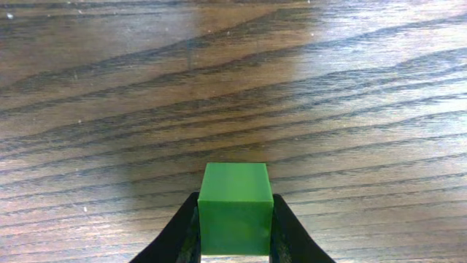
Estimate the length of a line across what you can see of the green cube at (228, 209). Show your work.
Actual size ≈ 2.7 cm
Edges: (198, 209), (272, 209)
Apparent size = 272 − 198 = 74 px
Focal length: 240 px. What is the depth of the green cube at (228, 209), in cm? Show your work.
Distance = focal length × actual size / apparent size = 240 × 2.7 / 74 = 8.8 cm
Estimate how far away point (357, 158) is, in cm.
10.4
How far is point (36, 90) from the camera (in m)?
0.095
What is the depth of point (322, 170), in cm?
10.7
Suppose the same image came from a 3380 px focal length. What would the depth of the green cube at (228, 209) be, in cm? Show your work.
Distance = focal length × actual size / apparent size = 3380 × 2.7 / 74 = 123.3 cm
